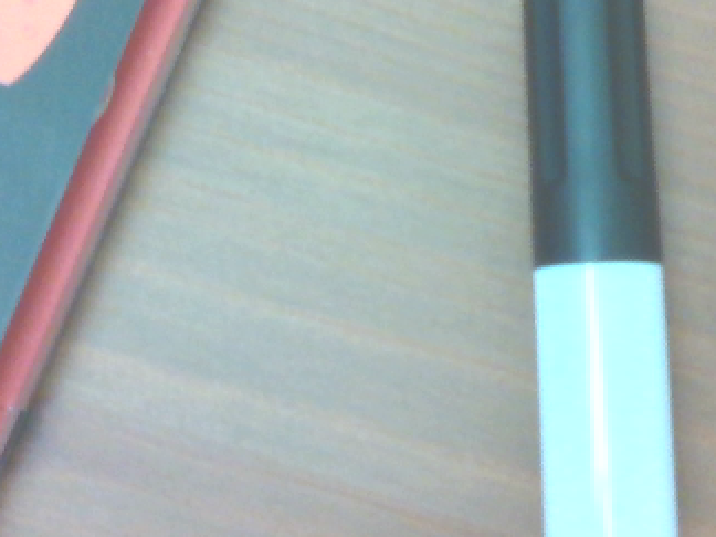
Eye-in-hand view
Tell me the distance between point 257,277 and point 27,350. (Unit: inches) Return JSON. -> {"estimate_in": 1.1}
If I'm looking through this camera, how far away is point 385,485 in inches? Return JSON. -> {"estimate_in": 6.4}
How far off is point 295,138 from point 659,109 in inches? Return JSON. -> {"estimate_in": 1.8}
How far away from the viewer does point 257,277 sit in inches? Return JSON. -> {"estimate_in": 6.4}
Compute the depth of point 659,109 in camera coordinates. (Unit: inches) Return JSON. -> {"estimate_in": 6.5}
